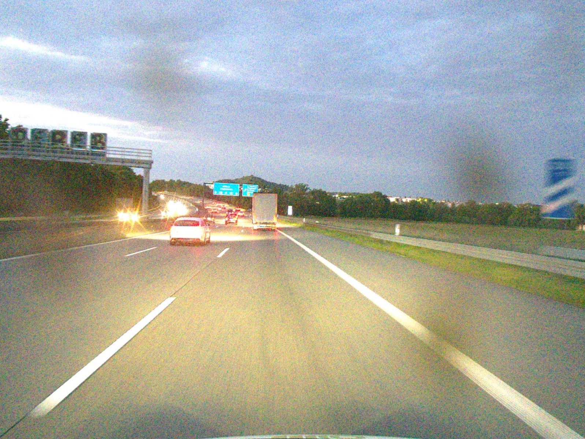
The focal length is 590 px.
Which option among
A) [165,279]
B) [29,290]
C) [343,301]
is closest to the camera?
[343,301]

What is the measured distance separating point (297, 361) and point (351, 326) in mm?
2173

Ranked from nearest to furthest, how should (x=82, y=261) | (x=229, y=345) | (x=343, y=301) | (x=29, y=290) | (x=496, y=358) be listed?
(x=496, y=358), (x=229, y=345), (x=343, y=301), (x=29, y=290), (x=82, y=261)

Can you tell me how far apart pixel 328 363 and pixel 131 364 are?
206 centimetres

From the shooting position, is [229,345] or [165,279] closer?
[229,345]

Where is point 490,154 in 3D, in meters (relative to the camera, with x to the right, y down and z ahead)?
(5.26, -1.66, 15.74)

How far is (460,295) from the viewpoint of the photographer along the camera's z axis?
468 inches

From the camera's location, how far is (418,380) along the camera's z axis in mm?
5583

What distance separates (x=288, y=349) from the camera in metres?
6.89

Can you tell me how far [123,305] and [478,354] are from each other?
5.93 meters

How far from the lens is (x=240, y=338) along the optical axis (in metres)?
7.42

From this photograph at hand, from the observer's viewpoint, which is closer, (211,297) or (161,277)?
(211,297)

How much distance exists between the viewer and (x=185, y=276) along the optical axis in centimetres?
1491

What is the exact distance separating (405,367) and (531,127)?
11273mm

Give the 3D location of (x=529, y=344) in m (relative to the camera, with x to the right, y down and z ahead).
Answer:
(2.94, 1.48, 7.35)

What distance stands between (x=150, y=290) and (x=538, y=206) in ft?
30.0

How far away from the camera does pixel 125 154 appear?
56.9 meters

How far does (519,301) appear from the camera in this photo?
11.1 metres

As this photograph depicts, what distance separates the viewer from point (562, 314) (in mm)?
9566

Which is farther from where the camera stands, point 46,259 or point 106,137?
point 106,137

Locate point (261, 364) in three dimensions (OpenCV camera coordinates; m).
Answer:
(-0.32, 1.44, 6.15)

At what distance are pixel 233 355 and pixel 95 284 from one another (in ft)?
24.6

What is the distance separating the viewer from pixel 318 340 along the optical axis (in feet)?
24.2
